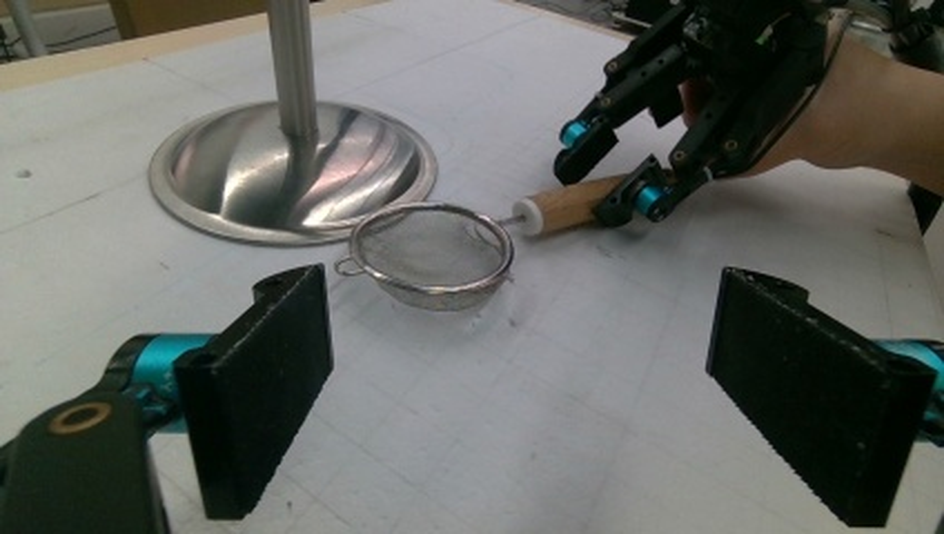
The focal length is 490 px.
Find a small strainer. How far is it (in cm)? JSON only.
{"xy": [435, 250], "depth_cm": 23.0}
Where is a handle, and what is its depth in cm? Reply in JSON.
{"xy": [555, 210], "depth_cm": 23.9}
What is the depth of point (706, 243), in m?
0.267
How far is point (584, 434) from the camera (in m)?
0.169
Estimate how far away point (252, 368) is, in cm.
7.2
